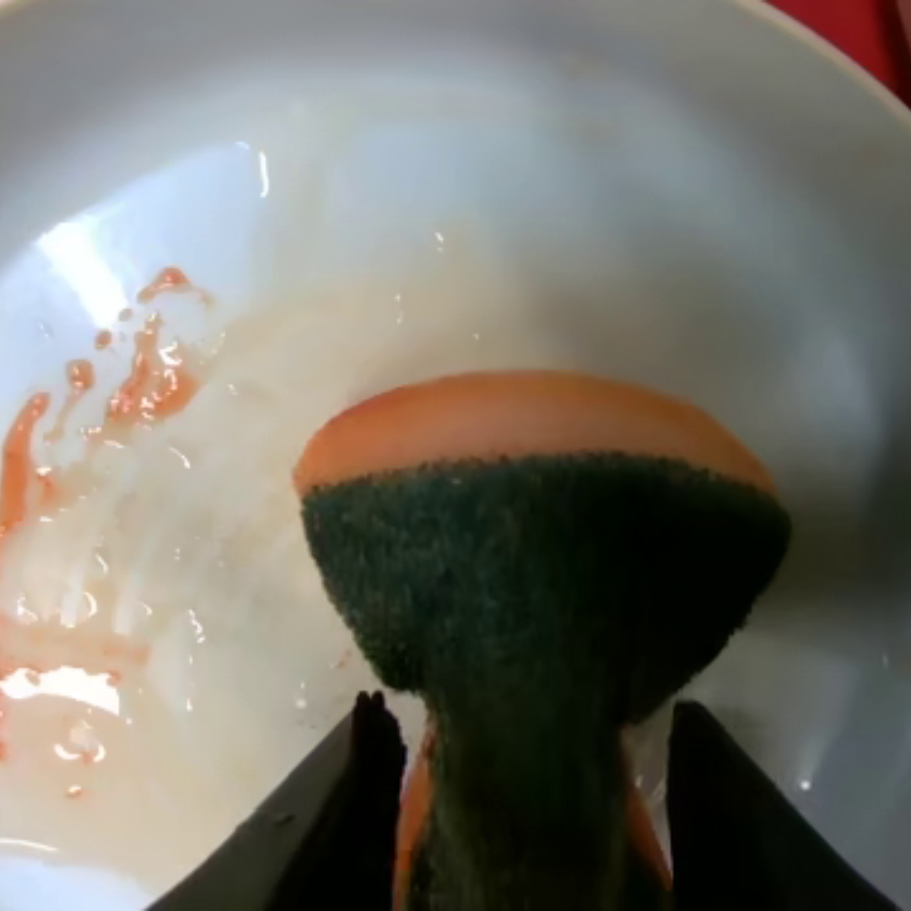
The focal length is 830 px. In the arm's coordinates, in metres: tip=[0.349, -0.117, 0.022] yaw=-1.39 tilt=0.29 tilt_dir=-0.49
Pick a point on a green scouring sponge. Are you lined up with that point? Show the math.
Green scouring sponge: at (545, 517)
Going straight down, the gripper lands at: (524, 748)
Gap right in the picture ≈ 0.001 m
Gap up in the picture ≈ 0.029 m
Picture right, in the arm's axes = (cos(yaw), sin(yaw)) = (cos(-1.39), sin(-1.39)) = (0.180, -0.984)
Picture up, in the arm's axes = (-sin(yaw), cos(yaw)) = (0.984, 0.180)
Move = gap right * picture right + gap up * picture up = 0.001 * (0.180, -0.984) + 0.029 * (0.984, 0.180) = (0.029, 0.004) m
New position = tip + move = (0.349, -0.117) + (0.029, 0.004) = (0.378, -0.113) m
Length of the move = sqrt(0.029^2 + 0.004^2) = 0.029 m
Lined up (within 0.02 m)? 0.029 >= 0.02, so no
